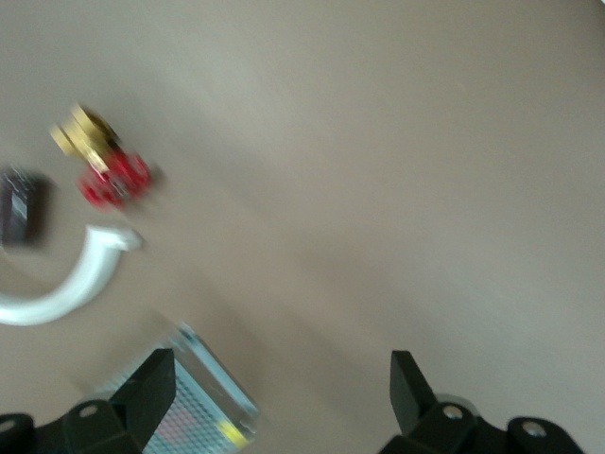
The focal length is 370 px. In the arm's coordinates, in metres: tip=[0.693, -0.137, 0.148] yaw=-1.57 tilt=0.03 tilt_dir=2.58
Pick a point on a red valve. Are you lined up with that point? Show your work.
Red valve: pixel (103, 170)
Spot straight below the gripper: (296, 283)
Gap right in the image ≈ -0.138 m
Gap up in the image ≈ 0.097 m
Image right, in the arm's axes = (cos(yaw), sin(yaw)) = (cos(-1.57), sin(-1.57)) = (0.001, -1.000)
Image up, in the arm's axes = (-sin(yaw), cos(yaw)) = (1.000, 0.001)
Move = gap right × image right + gap up × image up = -0.138 × (0.001, -1.000) + 0.097 × (1.000, 0.001) = (0.097, 0.138) m
New position = tip + move = (0.693, -0.137) + (0.097, 0.138) = (0.790, 0.001) m
Length of the move = √(0.097² + 0.138²) = 0.169 m
Lined up (within 0.02 m)? 0.169 ≥ 0.02, so no
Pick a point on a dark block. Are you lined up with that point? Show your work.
Dark block: pixel (20, 209)
Spot straight below the gripper: (296, 283)
Gap right in the image ≈ -0.222 m
Gap up in the image ≈ 0.069 m
Image right, in the arm's axes = (cos(yaw), sin(yaw)) = (cos(-1.57), sin(-1.57)) = (0.001, -1.000)
Image up, in the arm's axes = (-sin(yaw), cos(yaw)) = (1.000, 0.001)
Move = gap right × image right + gap up × image up = -0.222 × (0.001, -1.000) + 0.069 × (1.000, 0.001) = (0.069, 0.222) m
New position = tip + move = (0.693, -0.137) + (0.069, 0.222) = (0.762, 0.085) m
Length of the move = √(0.069² + 0.222²) = 0.232 m
Lined up (within 0.02 m)? 0.232 ≥ 0.02, so no
